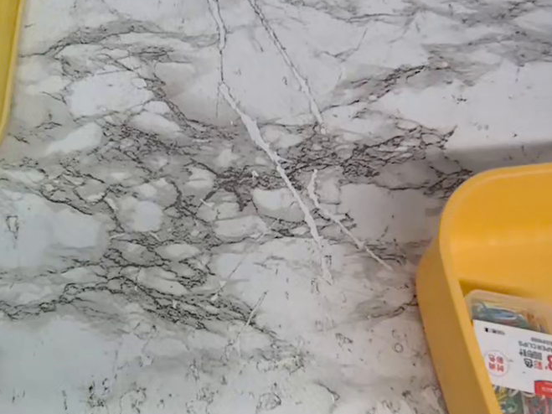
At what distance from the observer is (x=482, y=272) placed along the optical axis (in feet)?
1.205

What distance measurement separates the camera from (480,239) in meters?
0.374

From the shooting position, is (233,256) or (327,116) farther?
(327,116)

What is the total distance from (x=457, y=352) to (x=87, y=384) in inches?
7.54

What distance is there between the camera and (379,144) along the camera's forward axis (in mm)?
399

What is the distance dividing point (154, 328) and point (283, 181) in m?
0.124

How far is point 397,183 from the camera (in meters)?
0.388

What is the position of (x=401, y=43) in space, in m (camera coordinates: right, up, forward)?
(0.088, 0.112, 0.441)

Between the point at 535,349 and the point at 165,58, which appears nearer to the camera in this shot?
the point at 535,349

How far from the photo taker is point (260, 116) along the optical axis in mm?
392

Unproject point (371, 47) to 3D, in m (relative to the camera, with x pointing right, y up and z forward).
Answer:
(0.066, 0.109, 0.435)

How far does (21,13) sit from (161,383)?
0.875ft

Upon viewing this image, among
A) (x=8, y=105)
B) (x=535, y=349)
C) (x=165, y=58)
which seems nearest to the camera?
(x=535, y=349)

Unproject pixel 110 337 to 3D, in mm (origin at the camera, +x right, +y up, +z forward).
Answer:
(-95, -70, 308)

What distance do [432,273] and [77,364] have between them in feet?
0.645

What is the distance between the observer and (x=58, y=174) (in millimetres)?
345

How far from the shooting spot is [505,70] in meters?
0.447

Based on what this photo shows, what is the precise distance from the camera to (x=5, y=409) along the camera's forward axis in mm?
281

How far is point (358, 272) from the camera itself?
0.355 m

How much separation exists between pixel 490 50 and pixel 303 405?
28.7 cm

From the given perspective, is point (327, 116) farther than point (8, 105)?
Yes

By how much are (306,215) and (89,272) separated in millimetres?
140

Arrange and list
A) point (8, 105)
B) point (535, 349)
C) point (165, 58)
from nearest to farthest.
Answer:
point (535, 349) → point (8, 105) → point (165, 58)
